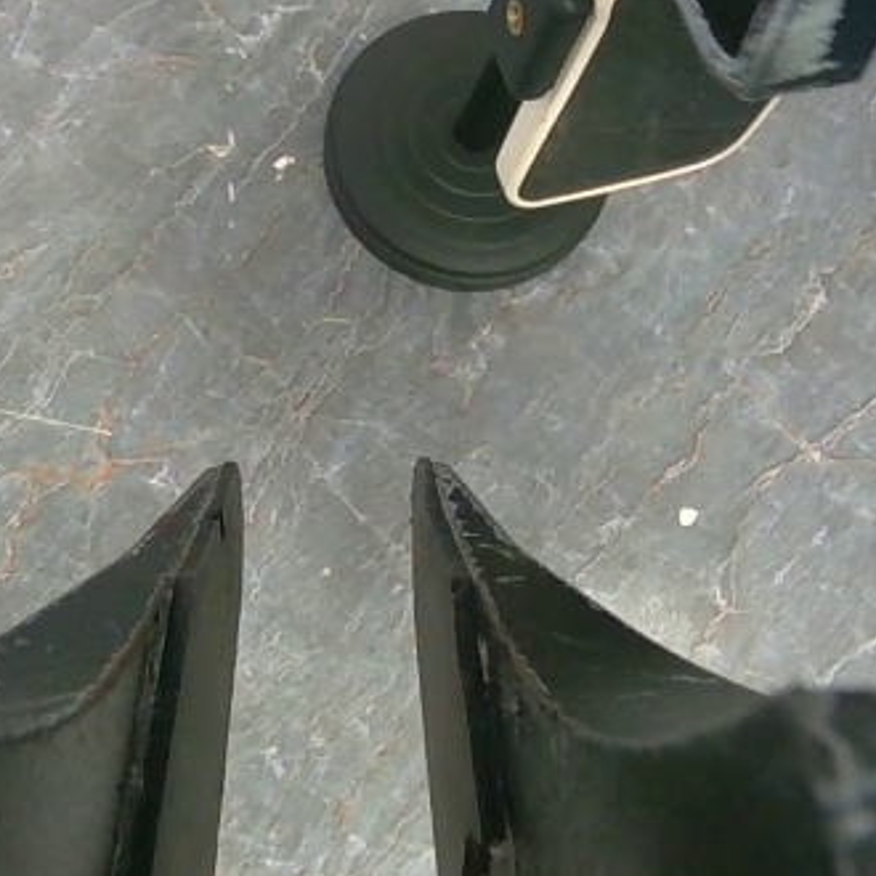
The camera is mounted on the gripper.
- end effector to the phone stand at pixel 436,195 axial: 21.0 cm
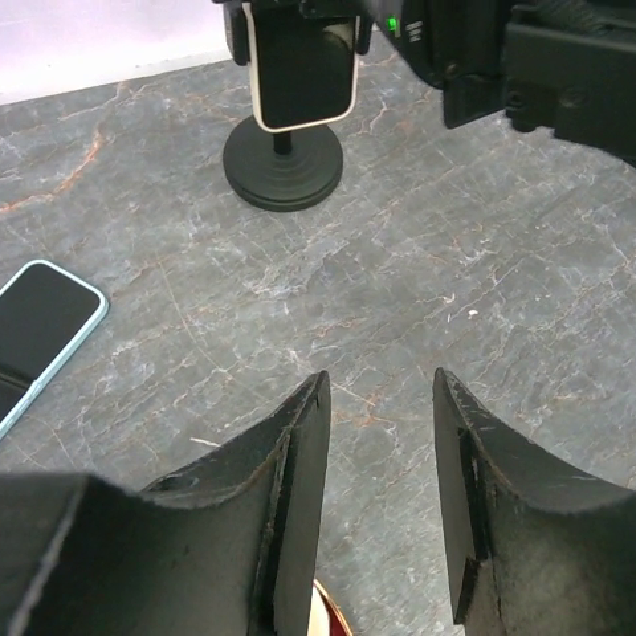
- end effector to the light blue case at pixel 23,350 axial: 15.3 cm
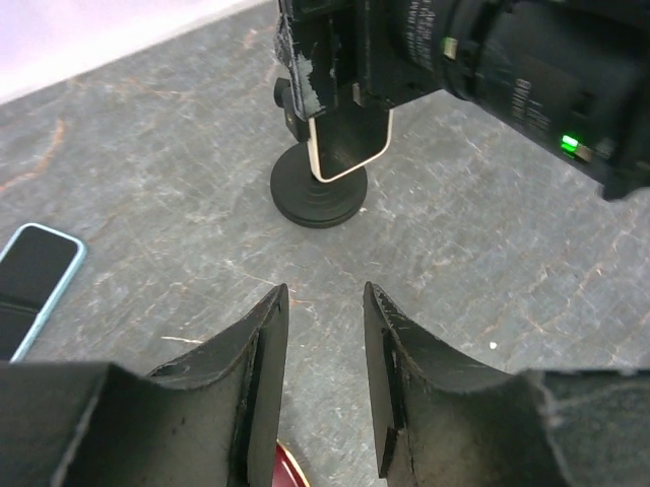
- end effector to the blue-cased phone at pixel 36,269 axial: 16.3 cm
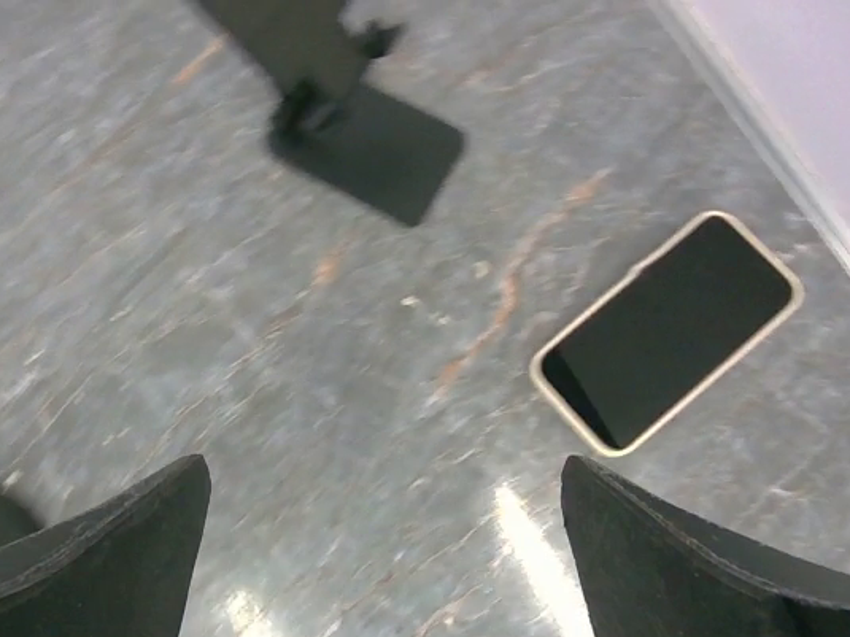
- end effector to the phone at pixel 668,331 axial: 17.0 cm
